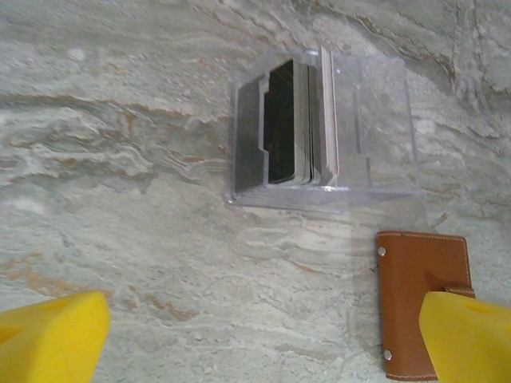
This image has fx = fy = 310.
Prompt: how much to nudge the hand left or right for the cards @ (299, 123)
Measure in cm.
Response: right 2.3

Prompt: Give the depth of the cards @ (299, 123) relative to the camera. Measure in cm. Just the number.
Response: 19.8

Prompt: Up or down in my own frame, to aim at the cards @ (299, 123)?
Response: up

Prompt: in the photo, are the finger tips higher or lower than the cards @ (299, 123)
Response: lower

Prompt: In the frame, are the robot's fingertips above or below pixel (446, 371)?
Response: above

